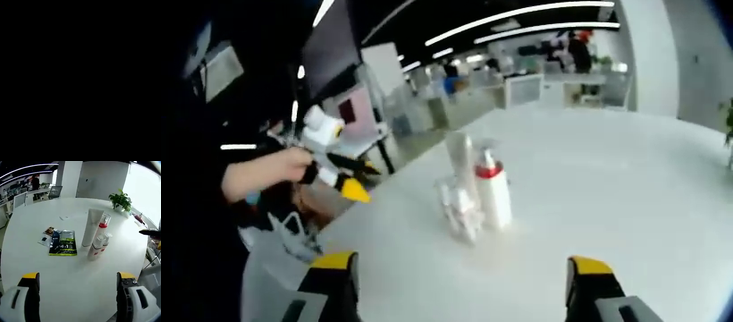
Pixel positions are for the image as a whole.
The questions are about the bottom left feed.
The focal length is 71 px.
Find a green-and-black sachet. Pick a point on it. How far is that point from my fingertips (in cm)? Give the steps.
Where the fingertips would meet: at (77, 268), depth ≈ 12.4 cm
Green-and-black sachet: at (63, 243), depth ≈ 31.8 cm
Forward = object depth − fingertip depth = 31.8 − 12.4 = 19.4 cm
Right of the fingertips ≈ -6.8 cm
Down from the fingertips ≈ -4.2 cm
Distance = √(forward² + right² + down²) = √(19.4² + (-6.8)² + (-4.2)²) = 21.0 cm
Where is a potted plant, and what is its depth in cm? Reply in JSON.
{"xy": [120, 200], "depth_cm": 70.9}
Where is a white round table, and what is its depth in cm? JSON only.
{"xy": [70, 271], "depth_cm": 23.8}
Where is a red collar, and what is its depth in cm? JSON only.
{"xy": [103, 224], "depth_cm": 24.5}
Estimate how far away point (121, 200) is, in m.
0.703
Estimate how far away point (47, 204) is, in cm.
66.0
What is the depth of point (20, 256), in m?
0.231
